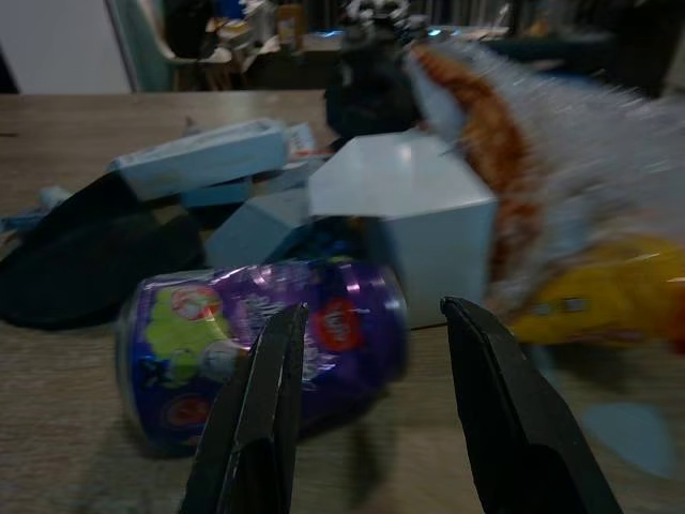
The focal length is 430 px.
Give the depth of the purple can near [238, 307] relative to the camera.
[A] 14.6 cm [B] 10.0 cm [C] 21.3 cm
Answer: [A]
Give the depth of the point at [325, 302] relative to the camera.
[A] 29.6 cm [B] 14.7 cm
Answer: [B]
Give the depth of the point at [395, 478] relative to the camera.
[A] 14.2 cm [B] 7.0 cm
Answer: [A]
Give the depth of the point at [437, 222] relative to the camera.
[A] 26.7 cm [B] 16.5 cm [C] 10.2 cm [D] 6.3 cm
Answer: [B]
